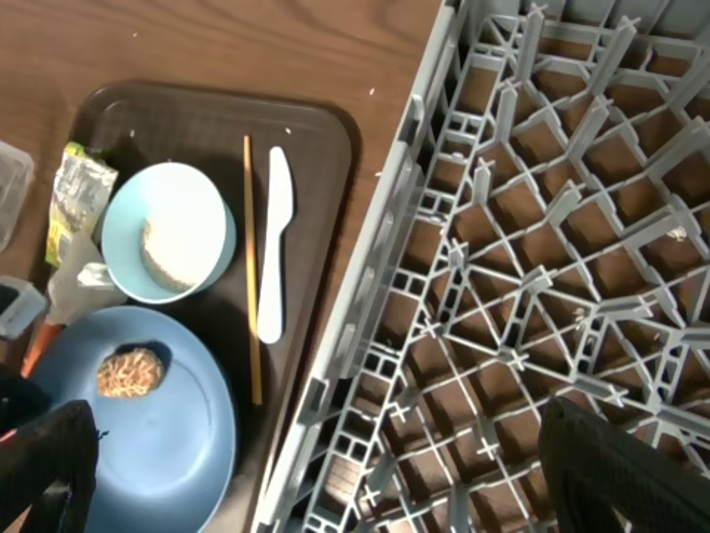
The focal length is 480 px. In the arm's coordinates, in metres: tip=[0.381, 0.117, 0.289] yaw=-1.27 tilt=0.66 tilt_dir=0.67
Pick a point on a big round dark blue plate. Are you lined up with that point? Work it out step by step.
Big round dark blue plate: pixel (170, 437)
Where the gripper would land if lowered straight down: (427, 374)
Offset right in the picture: about -0.224 m
Offset up in the picture: about -0.059 m
Picture right, in the arm's axes = (cos(yaw), sin(yaw)) = (cos(-1.27), sin(-1.27)) = (0.296, -0.955)
Picture up, in the arm's axes = (-sin(yaw), cos(yaw)) = (0.955, 0.296)
Move = offset right * picture right + offset up * picture up = -0.224 * (0.296, -0.955) + (-0.059) * (0.955, 0.296) = (-0.123, 0.196) m
New position = tip + move = (0.381, 0.117) + (-0.123, 0.196) = (0.258, 0.313) m
Length of the move = sqrt((-0.123)^2 + 0.196^2) = 0.231 m
Lined up (within 0.02 m)? 0.231 >= 0.02, so no
